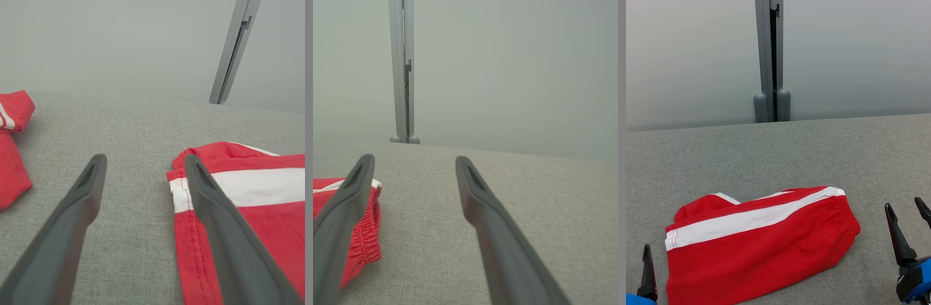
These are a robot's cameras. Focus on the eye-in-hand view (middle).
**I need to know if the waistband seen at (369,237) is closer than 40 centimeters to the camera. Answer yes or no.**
Yes.

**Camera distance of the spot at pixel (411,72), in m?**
That's 0.636 meters.

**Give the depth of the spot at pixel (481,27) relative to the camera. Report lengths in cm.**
Approximately 59.0 centimeters.

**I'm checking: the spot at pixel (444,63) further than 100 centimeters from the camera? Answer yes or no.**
No.

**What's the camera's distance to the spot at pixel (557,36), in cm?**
Roughly 61.0 centimeters.

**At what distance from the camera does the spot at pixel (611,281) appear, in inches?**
Estimated at 8.8 inches.

